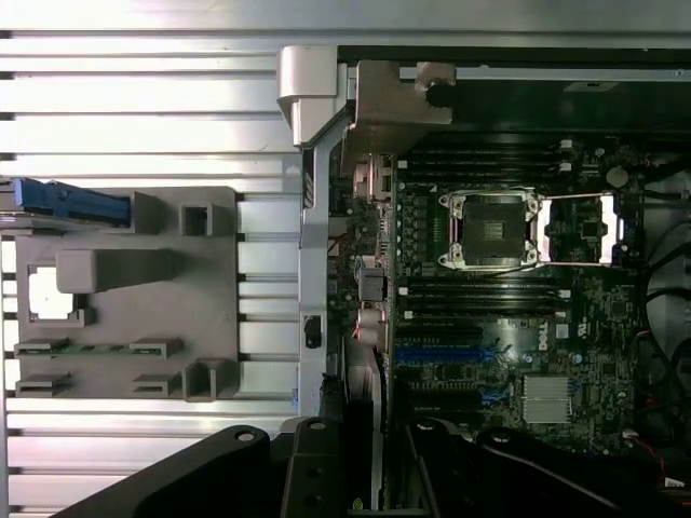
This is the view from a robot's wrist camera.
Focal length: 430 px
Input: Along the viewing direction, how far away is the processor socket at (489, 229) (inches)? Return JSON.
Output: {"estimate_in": 15.6}
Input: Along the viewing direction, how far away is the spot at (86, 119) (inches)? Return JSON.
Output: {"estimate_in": 16.5}
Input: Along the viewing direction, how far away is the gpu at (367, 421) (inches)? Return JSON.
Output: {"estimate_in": 5.0}
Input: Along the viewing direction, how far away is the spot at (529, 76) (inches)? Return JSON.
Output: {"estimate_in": 9.7}
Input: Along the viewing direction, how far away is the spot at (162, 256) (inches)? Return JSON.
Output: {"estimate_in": 15.7}
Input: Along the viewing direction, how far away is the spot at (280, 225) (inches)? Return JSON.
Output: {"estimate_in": 16.5}
